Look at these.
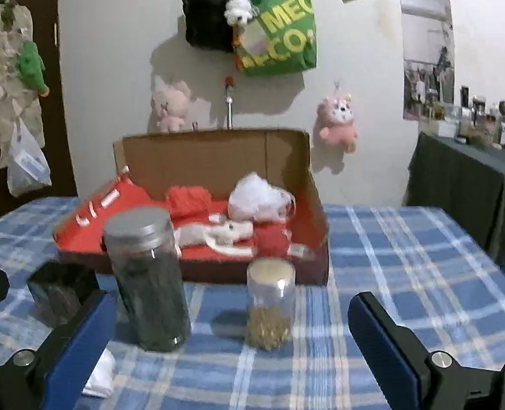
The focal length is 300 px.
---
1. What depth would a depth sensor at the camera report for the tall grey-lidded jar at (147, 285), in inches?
8.9
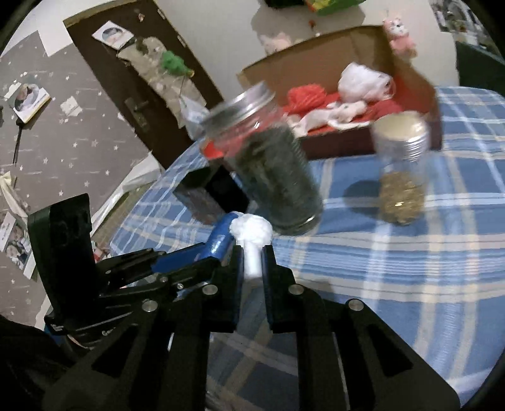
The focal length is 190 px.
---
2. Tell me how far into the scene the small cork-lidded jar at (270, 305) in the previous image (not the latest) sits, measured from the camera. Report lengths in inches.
9.5
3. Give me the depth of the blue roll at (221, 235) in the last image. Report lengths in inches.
6.8
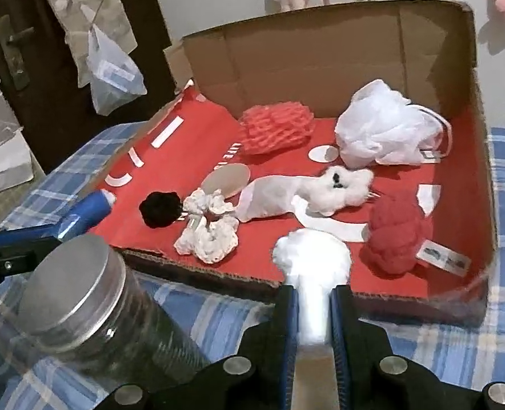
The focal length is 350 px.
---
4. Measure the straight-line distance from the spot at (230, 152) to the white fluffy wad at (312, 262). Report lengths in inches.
12.4
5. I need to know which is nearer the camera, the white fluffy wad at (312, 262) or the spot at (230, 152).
white fluffy wad at (312, 262)
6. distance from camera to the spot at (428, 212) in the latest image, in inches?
10.2
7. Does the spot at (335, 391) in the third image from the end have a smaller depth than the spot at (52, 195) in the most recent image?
Yes.
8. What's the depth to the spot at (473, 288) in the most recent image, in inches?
5.7
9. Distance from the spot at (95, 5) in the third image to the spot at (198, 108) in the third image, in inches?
40.0
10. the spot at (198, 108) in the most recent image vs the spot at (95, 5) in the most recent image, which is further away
spot at (95, 5) in the most recent image
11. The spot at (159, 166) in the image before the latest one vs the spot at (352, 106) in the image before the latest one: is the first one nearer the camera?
No.
